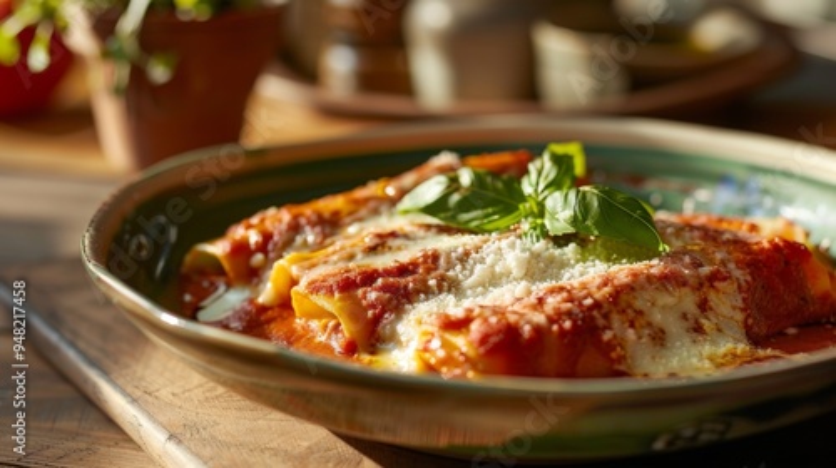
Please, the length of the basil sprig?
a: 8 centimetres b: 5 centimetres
a
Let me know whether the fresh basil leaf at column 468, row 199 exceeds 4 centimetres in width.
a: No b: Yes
a
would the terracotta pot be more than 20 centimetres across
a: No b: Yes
a
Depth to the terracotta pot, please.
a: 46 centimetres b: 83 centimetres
b
